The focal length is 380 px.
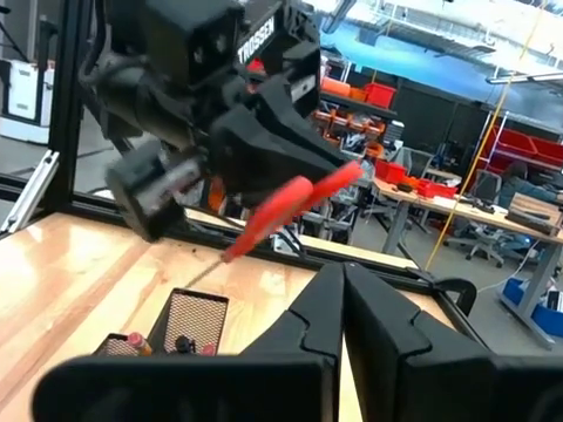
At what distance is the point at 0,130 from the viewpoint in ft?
12.535

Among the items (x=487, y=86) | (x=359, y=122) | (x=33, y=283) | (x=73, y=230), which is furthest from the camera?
(x=487, y=86)

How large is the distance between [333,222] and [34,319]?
82.79 inches

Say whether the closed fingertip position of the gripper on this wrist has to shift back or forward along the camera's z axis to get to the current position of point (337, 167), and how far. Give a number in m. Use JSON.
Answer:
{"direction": "forward", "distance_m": 0.115}

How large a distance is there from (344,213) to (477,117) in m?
3.171

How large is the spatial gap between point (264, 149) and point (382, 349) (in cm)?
16.9

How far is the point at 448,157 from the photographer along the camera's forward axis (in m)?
4.571

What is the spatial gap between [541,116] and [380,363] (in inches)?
230.73

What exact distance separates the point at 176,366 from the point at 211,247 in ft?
2.258

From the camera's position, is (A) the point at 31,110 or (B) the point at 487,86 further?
(B) the point at 487,86

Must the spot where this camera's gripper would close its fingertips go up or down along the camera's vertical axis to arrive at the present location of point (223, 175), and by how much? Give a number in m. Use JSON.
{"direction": "up", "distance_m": 0.041}

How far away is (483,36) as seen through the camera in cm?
454.7

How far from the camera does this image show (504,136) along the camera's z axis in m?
4.288

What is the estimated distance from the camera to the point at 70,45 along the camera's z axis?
624 millimetres

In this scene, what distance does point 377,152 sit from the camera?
234.2cm

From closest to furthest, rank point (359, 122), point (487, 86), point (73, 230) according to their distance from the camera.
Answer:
point (73, 230)
point (359, 122)
point (487, 86)

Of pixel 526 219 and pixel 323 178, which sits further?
pixel 526 219

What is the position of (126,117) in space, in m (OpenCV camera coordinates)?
(-0.112, -0.068, 0.281)

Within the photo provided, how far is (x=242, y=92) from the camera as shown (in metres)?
0.252

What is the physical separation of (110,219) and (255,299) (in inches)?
12.62

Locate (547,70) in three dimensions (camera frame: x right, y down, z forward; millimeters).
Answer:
(3306, -1744, 4474)

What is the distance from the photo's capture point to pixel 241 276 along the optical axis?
64.0cm

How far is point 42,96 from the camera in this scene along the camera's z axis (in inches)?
143.09

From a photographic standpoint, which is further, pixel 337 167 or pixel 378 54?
pixel 378 54

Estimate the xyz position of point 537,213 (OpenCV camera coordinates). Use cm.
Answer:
(180.1, 2.1, 253.1)

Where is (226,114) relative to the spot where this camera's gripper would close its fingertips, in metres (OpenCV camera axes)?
(-0.049, -0.076, 0.119)

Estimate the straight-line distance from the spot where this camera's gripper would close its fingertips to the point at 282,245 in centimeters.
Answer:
63.3
